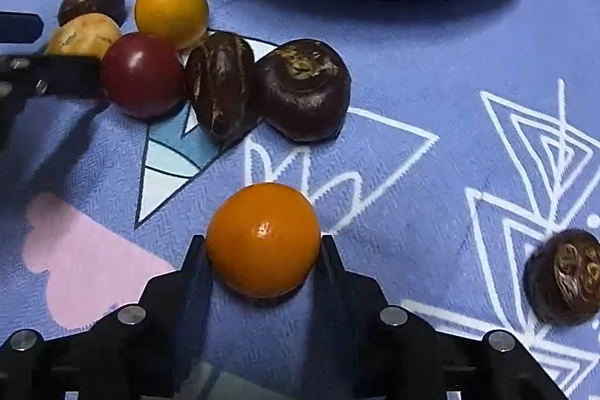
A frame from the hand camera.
<question>Which of the small red fruit @ <143, 80> or the dark chestnut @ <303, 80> could be slid right, as the camera sees it, without getting any closer to the other?</question>
<answer>the dark chestnut</answer>
<question>In a horizontally flipped copy of this image, which side of the dark chestnut would the small red fruit @ <143, 80> be on, right or left?</question>
<answer>right</answer>
